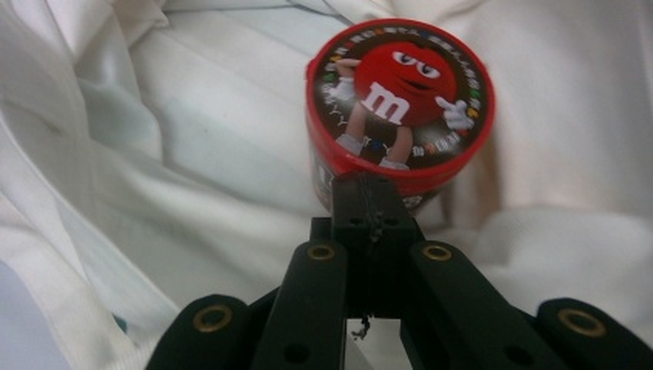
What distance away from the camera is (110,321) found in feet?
0.485

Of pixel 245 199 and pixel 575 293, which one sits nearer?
pixel 575 293

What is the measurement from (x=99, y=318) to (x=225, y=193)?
78 mm

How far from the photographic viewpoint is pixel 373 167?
10.2 centimetres

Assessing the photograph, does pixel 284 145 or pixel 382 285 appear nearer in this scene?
pixel 382 285

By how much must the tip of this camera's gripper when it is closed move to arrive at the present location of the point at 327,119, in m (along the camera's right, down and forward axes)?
(-0.008, -0.030, 0.008)

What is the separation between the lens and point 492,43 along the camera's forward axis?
0.473 ft

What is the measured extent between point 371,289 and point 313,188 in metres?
0.101

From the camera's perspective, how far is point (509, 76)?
5.41 inches

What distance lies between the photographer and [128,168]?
5.80 inches

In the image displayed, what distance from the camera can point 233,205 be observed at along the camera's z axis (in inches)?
6.64

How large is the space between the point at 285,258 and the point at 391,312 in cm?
9.2

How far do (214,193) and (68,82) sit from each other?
0.248 feet

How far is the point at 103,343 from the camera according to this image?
14.4 cm

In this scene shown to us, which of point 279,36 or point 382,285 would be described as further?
point 279,36

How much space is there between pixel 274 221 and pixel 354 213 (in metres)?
0.094

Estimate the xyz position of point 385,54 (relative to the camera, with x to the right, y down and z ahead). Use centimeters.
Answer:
(2.3, -5.0, 12.8)

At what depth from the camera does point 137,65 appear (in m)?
0.203

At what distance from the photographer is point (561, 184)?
0.122m

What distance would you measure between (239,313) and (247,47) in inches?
7.51

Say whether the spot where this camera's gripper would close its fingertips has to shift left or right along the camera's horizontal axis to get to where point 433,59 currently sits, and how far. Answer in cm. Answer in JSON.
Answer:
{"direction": "right", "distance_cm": 3.2}

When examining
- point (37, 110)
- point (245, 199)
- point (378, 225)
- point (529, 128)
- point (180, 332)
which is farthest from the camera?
point (245, 199)

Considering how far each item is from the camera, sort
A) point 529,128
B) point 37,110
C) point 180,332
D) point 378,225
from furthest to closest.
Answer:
point 529,128 → point 37,110 → point 378,225 → point 180,332

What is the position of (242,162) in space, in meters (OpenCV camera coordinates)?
(-0.045, -0.012, 0.183)

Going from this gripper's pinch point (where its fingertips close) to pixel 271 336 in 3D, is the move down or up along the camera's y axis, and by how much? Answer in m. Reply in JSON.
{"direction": "down", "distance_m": 0.017}

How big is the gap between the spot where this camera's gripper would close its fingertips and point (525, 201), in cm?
6.5

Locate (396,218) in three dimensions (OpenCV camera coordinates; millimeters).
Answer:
(17, 8, 79)
